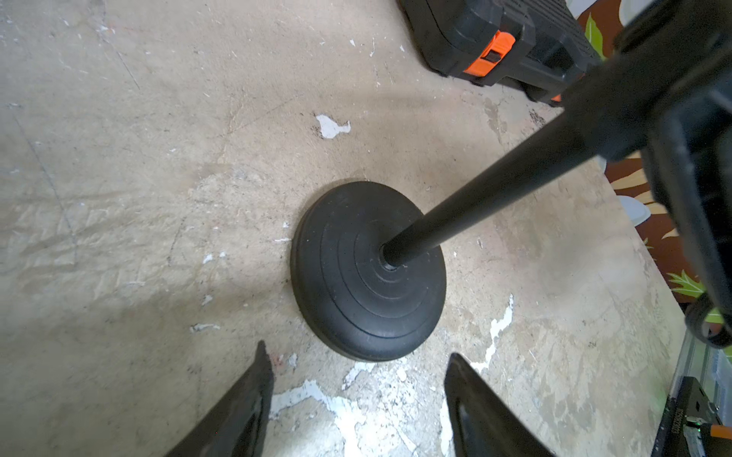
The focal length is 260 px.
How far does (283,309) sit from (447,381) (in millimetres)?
93

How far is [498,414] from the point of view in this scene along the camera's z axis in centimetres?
6.7

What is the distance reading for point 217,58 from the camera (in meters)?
0.181

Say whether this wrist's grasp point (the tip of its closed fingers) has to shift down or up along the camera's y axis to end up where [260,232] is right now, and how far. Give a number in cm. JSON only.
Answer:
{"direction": "up", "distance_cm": 4.6}

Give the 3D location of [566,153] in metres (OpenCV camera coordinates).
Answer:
(0.062, -0.020, 0.078)

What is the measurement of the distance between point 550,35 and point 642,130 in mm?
423

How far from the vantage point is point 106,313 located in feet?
0.371

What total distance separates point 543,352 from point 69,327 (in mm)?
324

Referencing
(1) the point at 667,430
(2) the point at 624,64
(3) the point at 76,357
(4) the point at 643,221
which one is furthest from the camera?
(4) the point at 643,221

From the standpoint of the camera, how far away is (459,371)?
0.283 feet

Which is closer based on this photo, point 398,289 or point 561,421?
point 398,289

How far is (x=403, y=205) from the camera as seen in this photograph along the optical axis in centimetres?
19.1

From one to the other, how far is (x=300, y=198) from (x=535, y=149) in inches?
5.31

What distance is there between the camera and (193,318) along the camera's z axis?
127 millimetres

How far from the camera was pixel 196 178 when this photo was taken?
0.149 metres

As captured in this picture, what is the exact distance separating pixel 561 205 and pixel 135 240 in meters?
0.451

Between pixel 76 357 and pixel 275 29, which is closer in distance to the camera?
pixel 76 357

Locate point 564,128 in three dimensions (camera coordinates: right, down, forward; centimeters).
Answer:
(6.0, -2.7, 7.7)

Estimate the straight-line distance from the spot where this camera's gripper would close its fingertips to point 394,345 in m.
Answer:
0.065

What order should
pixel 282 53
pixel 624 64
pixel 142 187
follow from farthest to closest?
pixel 282 53 > pixel 142 187 > pixel 624 64

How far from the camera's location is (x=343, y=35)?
25.6 centimetres

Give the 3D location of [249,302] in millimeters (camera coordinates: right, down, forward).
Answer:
(-62, 40, 140)

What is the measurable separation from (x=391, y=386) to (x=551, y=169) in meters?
0.143

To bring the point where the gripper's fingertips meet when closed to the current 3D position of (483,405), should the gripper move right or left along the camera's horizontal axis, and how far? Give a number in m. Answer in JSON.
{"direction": "right", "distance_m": 0.033}

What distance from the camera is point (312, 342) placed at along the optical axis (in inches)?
5.83

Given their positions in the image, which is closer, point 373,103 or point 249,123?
point 249,123

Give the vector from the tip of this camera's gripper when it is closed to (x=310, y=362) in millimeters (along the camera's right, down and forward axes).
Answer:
(-30, 22, 49)
